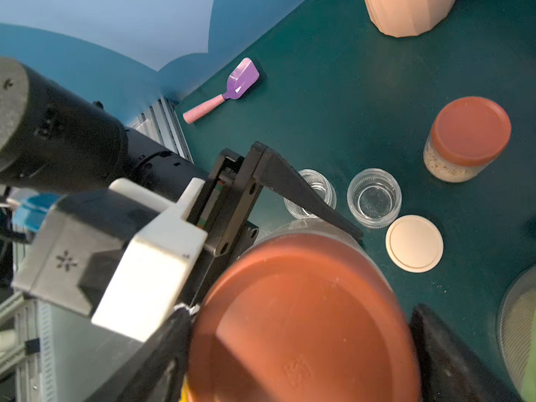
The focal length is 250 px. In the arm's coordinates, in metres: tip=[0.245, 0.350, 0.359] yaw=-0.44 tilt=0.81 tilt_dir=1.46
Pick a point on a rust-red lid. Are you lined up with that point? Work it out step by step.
Rust-red lid: at (294, 311)
Going straight down, the gripper lands at: (294, 323)
Gap right in the picture ≈ 0.006 m
Gap up in the picture ≈ 0.007 m
Picture right, in the arm's axes = (cos(yaw), sin(yaw)) = (cos(-0.44), sin(-0.44)) = (0.905, -0.426)
Picture up, in the arm's axes = (-sin(yaw), cos(yaw)) = (0.426, 0.905)
Move = gap right · picture right + gap up · picture up = 0.006 · (0.905, -0.426) + 0.007 · (0.426, 0.905) = (0.008, 0.004) m
New position = tip + move = (0.245, 0.350) + (0.008, 0.004) = (0.253, 0.354) m
Distance to move = √(0.008² + 0.004²) = 0.009 m
Lined up (within 0.02 m)? 0.009 < 0.02, so yes
